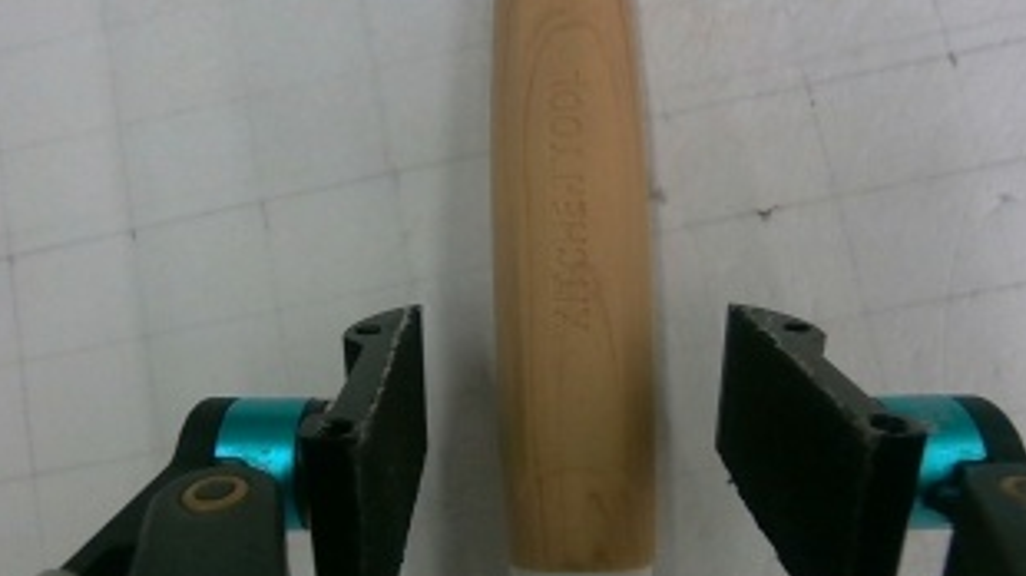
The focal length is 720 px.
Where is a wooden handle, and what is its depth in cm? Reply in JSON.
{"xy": [564, 117], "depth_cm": 10.3}
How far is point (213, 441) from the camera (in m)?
0.078
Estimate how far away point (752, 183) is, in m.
0.117
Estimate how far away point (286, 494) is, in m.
0.074
